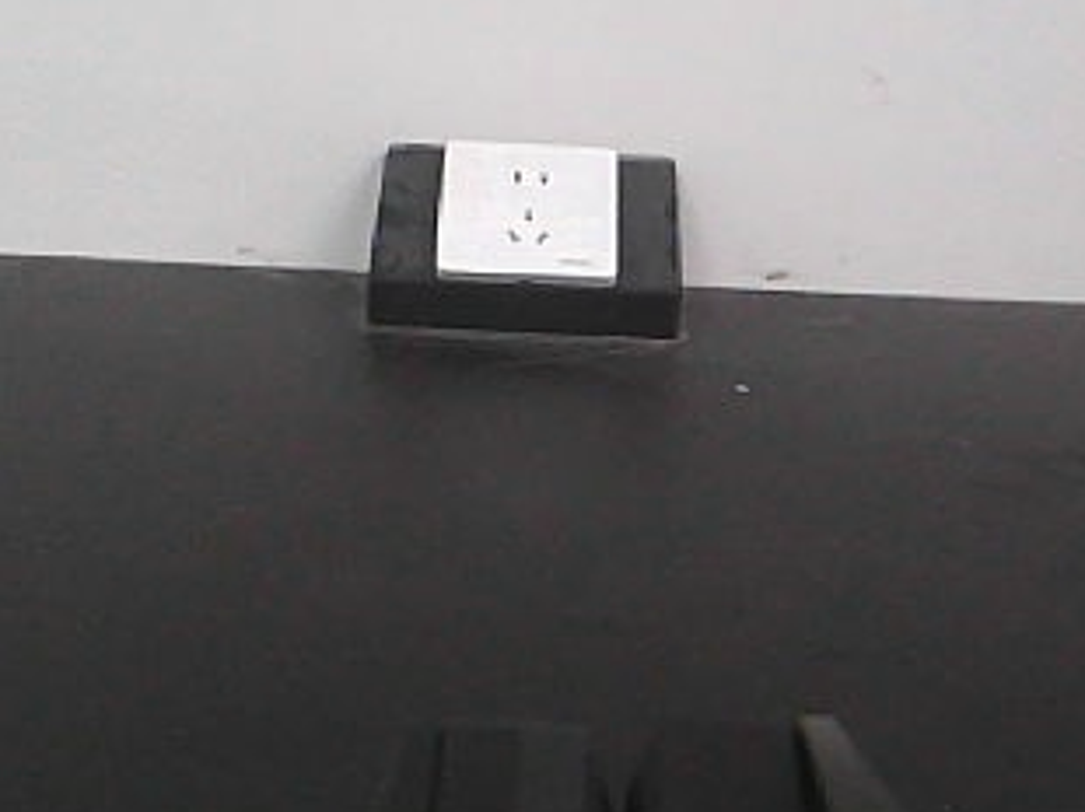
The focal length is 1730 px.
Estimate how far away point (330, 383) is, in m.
0.68
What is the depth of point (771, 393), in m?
0.70
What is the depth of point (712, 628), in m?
0.52
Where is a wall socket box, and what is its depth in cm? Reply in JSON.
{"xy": [551, 239], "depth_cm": 79.5}
